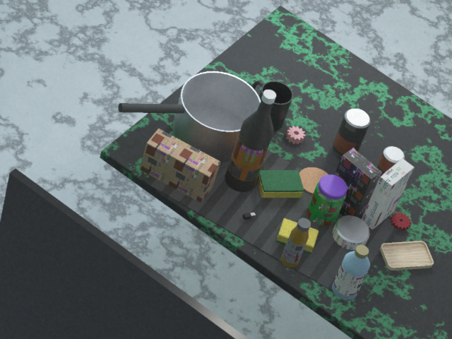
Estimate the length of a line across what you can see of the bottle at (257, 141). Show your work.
Actual size ≈ 7.3 cm
Endpoints: (239, 135), (268, 145)
Size in the image = √((268 − 239)² + (145 − 135)²) = 31 px
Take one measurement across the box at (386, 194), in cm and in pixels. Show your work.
Actual size ≈ 18.7 cm
Endpoints: (371, 228), (403, 158)
Size in the image = √((403 − 371)² + (228 − 158)²) = 77 px
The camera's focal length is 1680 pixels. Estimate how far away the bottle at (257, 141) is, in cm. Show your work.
Distance = focal length × actual size / size in the image = 1680 × 7.3 / 31 = 395.6 cm
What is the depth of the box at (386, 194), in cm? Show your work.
Distance = focal length × actual size / size in the image = 1680 × 18.7 / 77 = 408.0 cm
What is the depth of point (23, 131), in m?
4.869
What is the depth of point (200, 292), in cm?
461.8
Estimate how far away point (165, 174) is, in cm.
397.0
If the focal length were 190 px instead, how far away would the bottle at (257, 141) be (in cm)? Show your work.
Distance = focal length × actual size / size in the image = 190 × 7.3 / 31 = 44.7 cm
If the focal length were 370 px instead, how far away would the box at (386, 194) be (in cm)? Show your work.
Distance = focal length × actual size / size in the image = 370 × 18.7 / 77 = 89.9 cm
